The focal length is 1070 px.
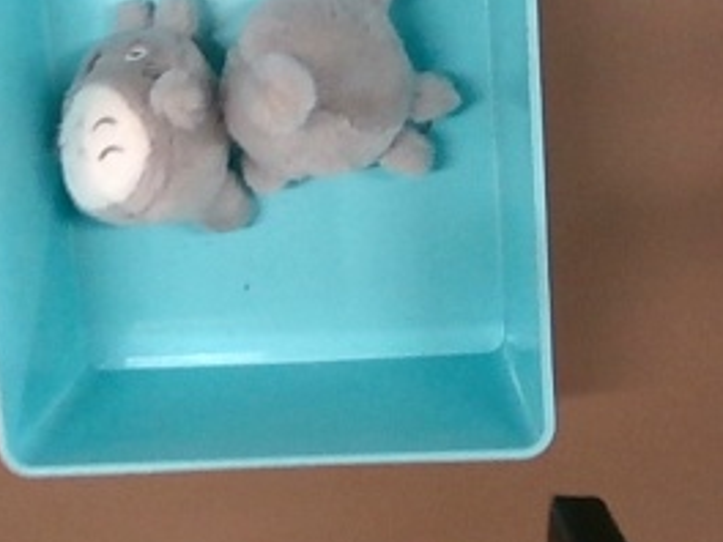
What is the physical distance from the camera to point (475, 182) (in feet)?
1.74

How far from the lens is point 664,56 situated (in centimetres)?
51.1

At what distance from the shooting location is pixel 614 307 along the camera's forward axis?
21.55 inches

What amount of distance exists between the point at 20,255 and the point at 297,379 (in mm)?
150

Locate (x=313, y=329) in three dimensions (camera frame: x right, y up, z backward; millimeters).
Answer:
(-26, -29, -556)

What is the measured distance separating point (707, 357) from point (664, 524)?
0.09 meters

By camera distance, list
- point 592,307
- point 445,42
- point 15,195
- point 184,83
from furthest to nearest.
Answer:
point 592,307 → point 445,42 → point 15,195 → point 184,83

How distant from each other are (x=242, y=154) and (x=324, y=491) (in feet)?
0.63

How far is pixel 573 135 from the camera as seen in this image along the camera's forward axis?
524 millimetres

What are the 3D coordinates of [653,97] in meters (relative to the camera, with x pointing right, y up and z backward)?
(0.141, 0.085, -0.517)

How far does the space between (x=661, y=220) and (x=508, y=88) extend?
11.6cm

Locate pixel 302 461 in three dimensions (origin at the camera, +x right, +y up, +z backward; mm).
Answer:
(-26, -81, -467)

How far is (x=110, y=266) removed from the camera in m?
0.55

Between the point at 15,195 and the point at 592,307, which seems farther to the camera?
the point at 592,307

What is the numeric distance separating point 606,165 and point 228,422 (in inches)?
8.71

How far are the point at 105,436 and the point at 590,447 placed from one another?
24.8 cm

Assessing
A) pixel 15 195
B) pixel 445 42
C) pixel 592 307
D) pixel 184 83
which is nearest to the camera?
pixel 184 83

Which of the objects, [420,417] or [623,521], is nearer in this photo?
[420,417]

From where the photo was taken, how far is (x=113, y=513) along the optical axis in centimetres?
58.8

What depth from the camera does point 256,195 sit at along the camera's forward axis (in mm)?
536

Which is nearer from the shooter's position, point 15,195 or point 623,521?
point 15,195

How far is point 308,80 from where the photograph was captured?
0.43m

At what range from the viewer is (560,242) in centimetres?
53.9
